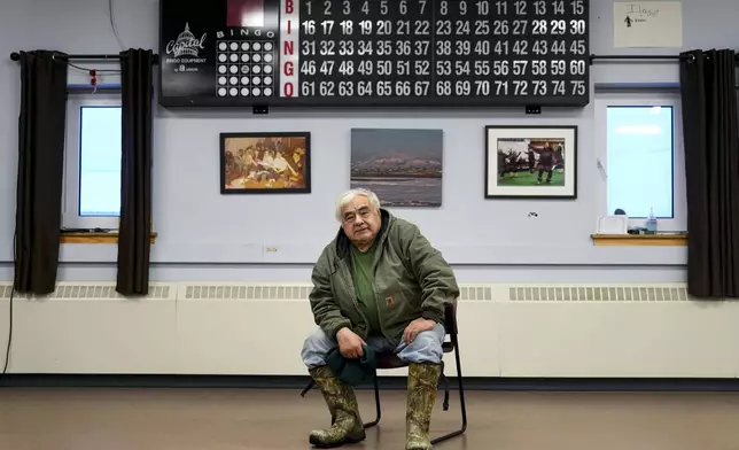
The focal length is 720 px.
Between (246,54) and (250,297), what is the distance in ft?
4.69

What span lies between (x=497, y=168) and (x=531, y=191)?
25cm

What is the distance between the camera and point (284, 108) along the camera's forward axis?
4348 millimetres

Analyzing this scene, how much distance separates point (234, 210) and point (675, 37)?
287 cm

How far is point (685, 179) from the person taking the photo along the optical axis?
14.2 ft

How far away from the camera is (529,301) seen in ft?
13.8

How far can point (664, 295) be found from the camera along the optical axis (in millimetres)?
4211

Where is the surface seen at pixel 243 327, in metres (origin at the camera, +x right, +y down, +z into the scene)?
(-0.74, 0.60, 4.24)

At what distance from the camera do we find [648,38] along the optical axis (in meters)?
4.36

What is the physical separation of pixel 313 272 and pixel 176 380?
1679 millimetres

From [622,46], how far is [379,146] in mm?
1595

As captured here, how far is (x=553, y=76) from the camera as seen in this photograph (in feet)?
13.8

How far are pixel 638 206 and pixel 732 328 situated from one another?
0.89 m

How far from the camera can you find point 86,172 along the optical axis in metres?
4.54

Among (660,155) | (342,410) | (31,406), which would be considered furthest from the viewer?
(660,155)

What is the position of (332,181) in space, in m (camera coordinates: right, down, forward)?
(-0.22, -0.26, 4.34)

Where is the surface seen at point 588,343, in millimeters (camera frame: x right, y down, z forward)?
(1271, 691, 4195)

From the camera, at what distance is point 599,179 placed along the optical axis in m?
4.44

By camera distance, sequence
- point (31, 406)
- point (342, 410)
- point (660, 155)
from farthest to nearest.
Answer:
point (660, 155) → point (31, 406) → point (342, 410)

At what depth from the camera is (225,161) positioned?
4.36 m

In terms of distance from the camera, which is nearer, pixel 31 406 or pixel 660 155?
pixel 31 406

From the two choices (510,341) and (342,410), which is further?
(510,341)
